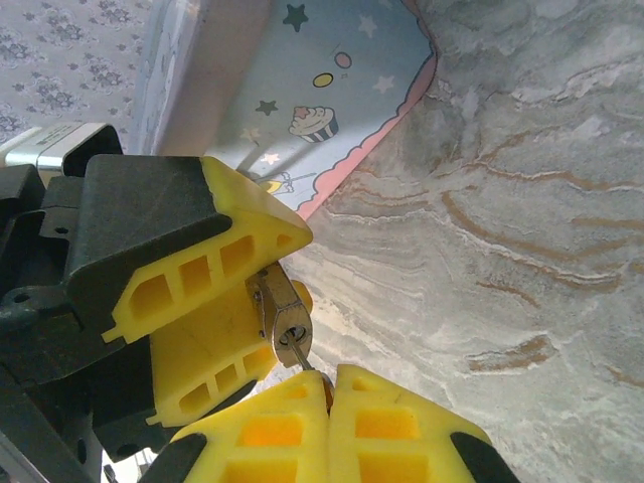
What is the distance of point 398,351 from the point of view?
0.130 metres

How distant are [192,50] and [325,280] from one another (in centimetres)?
10.4

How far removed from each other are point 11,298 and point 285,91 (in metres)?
0.085

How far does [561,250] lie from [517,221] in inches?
0.52

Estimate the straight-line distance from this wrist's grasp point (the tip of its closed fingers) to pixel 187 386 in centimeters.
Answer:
4.2

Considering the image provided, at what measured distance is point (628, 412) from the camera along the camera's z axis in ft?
0.246

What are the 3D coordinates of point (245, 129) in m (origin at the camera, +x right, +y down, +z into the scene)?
(-0.025, -0.036, 0.125)

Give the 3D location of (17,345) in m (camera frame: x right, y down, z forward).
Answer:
(-0.059, 0.020, 0.074)

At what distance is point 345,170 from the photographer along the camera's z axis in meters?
0.159

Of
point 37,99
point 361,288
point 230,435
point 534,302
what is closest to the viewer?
point 230,435

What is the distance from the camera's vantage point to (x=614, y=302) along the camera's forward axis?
7.9 cm

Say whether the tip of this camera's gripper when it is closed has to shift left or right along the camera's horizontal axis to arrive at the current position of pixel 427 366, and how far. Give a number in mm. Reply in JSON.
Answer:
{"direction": "right", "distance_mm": 30}

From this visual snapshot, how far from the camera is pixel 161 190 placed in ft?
0.321

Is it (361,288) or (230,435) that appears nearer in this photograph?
(230,435)

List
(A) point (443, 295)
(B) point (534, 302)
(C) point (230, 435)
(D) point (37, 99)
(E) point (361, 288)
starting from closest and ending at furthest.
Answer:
(C) point (230, 435), (B) point (534, 302), (A) point (443, 295), (E) point (361, 288), (D) point (37, 99)

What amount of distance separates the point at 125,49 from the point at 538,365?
0.776 metres

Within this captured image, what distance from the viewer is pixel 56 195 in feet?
0.355

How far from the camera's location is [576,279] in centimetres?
8.6

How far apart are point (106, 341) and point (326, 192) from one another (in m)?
0.109

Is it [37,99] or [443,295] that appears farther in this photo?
[37,99]

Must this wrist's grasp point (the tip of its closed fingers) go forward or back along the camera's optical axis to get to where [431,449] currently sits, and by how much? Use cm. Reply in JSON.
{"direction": "back", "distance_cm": 3.4}

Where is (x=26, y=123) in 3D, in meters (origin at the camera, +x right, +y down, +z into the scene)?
(-0.452, -0.179, 0.591)

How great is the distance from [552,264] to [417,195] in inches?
1.98

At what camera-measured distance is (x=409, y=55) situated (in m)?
0.118

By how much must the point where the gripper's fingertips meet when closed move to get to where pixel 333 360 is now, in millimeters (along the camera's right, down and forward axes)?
(3, 14, 68)

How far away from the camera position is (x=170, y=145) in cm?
12.8

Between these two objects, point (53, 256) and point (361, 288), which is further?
point (361, 288)
